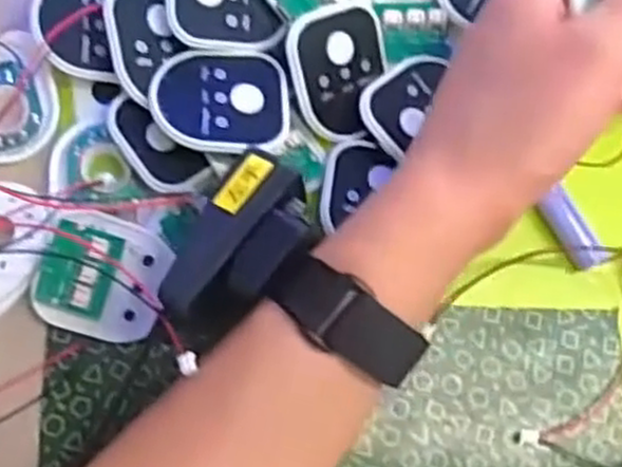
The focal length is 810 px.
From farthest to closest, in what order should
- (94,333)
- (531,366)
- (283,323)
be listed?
(531,366) → (94,333) → (283,323)

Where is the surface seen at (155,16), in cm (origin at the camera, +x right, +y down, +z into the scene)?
(-6.7, -9.3, 34.3)

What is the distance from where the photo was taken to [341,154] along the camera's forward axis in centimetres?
35.9

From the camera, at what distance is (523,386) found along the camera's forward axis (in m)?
0.36

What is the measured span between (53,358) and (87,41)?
0.14 m

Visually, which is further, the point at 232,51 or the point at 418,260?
the point at 232,51

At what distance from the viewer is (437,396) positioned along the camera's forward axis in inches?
13.81

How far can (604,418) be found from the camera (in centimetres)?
36.2

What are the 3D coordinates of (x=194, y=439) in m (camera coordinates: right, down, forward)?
(-0.039, 0.070, 0.273)

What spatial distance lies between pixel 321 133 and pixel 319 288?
10.0cm

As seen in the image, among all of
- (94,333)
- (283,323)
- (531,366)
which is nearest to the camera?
(283,323)

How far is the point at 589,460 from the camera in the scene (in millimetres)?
355

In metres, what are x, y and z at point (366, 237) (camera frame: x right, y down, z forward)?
(0.019, 0.001, 0.290)

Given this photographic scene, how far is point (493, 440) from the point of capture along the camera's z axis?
13.79 inches

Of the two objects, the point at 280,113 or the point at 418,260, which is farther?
the point at 280,113

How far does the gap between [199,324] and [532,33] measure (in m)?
0.16

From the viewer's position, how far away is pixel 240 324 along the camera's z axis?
0.29m

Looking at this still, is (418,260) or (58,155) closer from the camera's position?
(418,260)

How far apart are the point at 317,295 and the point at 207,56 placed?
0.12m

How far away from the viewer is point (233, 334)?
286 millimetres

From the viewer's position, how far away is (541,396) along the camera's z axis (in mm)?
359

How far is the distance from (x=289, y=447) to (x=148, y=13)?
188mm

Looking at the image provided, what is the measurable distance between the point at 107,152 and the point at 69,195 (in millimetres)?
29
